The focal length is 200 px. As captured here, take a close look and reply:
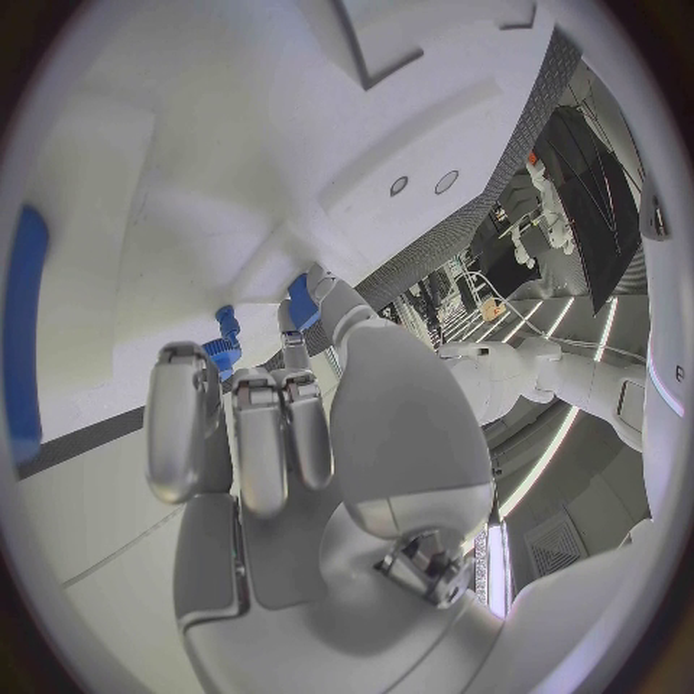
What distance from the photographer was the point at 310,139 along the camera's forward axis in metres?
0.06

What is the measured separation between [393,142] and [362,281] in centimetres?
19.3

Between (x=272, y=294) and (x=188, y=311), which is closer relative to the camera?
(x=188, y=311)

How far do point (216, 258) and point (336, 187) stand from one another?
6.5 centimetres

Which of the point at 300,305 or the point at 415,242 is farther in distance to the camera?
the point at 415,242

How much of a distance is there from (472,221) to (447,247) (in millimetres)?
84

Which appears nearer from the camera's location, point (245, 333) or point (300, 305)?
point (300, 305)

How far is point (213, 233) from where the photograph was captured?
67 mm

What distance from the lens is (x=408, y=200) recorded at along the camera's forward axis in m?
0.12

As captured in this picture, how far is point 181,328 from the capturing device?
0.10 meters

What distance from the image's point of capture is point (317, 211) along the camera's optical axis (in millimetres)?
93

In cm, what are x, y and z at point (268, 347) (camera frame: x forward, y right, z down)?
(26.9, -10.4, 0.0)

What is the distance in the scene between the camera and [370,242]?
0.15 meters

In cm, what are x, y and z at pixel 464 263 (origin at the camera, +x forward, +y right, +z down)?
(327.1, 246.2, -133.1)

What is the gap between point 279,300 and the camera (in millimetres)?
158

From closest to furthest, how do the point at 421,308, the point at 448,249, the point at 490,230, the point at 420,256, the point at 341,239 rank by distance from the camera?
the point at 341,239 → the point at 420,256 → the point at 448,249 → the point at 421,308 → the point at 490,230

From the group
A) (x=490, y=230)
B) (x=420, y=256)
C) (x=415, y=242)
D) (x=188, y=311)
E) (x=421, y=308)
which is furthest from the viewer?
(x=490, y=230)

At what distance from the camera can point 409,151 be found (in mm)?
75

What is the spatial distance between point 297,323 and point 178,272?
83mm

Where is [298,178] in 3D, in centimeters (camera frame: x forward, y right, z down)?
(6.9, -1.8, -5.7)

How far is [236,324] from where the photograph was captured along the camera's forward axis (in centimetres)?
12.3

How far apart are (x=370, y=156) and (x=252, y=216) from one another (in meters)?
0.06

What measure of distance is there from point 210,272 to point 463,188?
0.21 m
